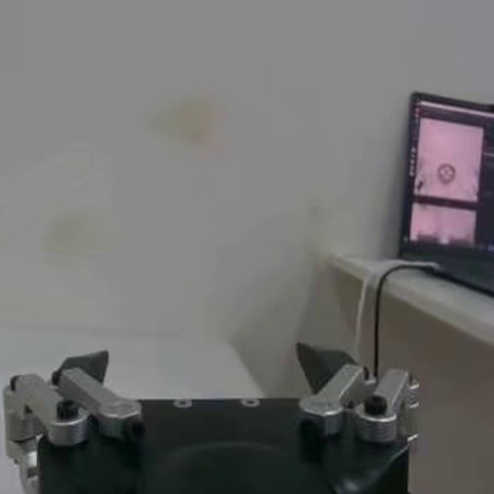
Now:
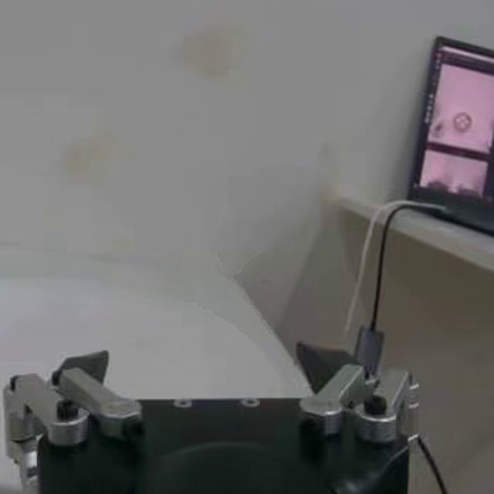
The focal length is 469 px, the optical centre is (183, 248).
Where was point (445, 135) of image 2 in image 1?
[430, 187]
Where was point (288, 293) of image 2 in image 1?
[286, 354]
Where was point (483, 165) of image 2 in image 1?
[471, 214]
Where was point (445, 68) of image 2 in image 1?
[424, 122]
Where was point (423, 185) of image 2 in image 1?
[414, 238]
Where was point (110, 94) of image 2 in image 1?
[92, 168]
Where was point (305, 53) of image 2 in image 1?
[285, 116]
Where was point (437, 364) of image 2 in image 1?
[446, 417]
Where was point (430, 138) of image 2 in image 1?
[416, 191]
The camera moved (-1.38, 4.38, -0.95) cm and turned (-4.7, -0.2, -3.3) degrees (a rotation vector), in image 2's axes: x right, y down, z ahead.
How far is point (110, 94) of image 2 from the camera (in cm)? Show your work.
Match in image 1: (92, 168)
Lens distortion: small
With the camera's turn undone = (92, 168) rotated by (4.7, 0.2, 3.3) degrees = (98, 123)
Parallax in y = 123 − 94 = 29 px
Pixels from centre = 123 − 248 = -125 px
Depth = (focal length × move down − pixels from centre × move ahead) ÷ parallax = (469 × 4.38 − (-125) × (-0.95)) ÷ 29 = (2054.22 − 118.75) ÷ 29 = 1935.47 ÷ 29 = 66.7 cm
